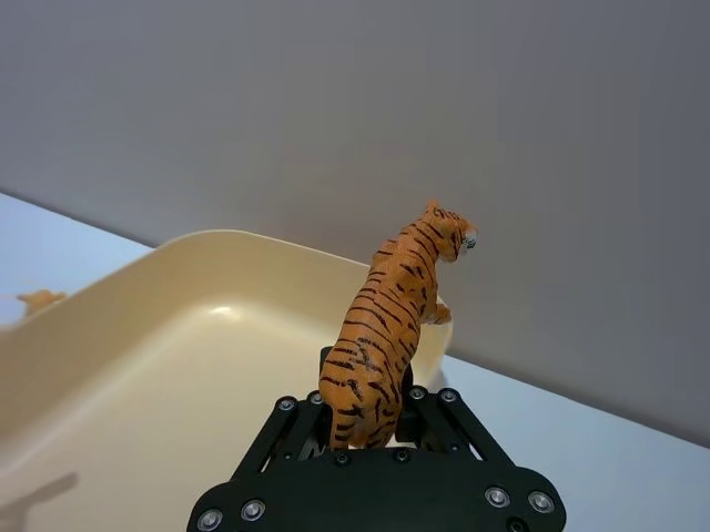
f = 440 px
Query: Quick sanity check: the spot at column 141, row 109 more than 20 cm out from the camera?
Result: Yes
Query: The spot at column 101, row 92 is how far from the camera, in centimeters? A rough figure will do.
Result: Around 41 cm
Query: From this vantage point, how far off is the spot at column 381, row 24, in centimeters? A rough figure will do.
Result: Around 26 cm
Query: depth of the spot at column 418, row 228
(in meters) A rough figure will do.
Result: Around 0.17 m
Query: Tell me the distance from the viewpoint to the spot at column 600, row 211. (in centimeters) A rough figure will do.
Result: Around 26 cm
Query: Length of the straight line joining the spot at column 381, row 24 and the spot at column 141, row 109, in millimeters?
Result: Around 251 mm
